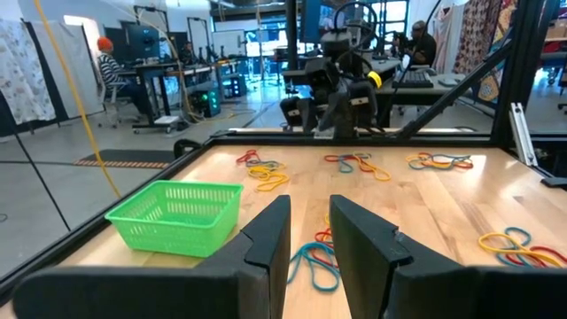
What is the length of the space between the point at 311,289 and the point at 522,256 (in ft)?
0.824

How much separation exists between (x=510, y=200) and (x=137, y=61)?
4742 millimetres

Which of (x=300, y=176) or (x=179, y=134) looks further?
(x=179, y=134)

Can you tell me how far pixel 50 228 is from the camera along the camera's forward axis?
6.607ft

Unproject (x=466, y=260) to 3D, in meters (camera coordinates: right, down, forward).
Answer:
(0.211, 0.115, 0.333)

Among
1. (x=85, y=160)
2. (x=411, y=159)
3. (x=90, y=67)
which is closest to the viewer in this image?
(x=411, y=159)

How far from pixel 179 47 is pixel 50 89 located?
7.562 ft

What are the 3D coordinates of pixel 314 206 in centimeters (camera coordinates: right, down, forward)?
(4.7, 7.2, 46.6)

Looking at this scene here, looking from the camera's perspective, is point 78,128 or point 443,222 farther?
point 78,128

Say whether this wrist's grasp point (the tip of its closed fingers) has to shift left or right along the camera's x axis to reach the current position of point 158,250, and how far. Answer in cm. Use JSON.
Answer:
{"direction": "left", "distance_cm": 17.4}

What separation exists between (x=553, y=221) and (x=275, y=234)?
0.498 metres

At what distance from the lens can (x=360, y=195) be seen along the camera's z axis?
0.493 meters

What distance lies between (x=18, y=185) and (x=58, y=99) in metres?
2.734

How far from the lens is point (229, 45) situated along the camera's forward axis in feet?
16.419

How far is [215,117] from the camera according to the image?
4.905 metres

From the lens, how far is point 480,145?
68.0 centimetres

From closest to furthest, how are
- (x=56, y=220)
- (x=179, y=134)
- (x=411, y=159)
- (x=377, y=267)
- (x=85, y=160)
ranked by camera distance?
1. (x=377, y=267)
2. (x=411, y=159)
3. (x=56, y=220)
4. (x=85, y=160)
5. (x=179, y=134)

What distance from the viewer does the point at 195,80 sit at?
5037 millimetres

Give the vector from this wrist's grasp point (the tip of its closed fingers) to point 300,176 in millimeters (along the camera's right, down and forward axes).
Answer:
(20, 10, 473)

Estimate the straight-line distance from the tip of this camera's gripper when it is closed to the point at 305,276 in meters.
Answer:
0.241

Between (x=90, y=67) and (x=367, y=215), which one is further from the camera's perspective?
(x=90, y=67)

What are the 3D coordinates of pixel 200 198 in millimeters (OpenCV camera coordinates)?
(-130, 56, 440)

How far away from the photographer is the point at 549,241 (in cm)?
35.6

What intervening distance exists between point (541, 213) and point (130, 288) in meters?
0.547

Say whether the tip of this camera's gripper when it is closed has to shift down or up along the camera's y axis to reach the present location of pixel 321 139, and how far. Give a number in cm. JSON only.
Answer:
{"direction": "up", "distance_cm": 7.8}

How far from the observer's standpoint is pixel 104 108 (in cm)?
454.4

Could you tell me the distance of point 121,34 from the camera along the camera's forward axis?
4.077 m
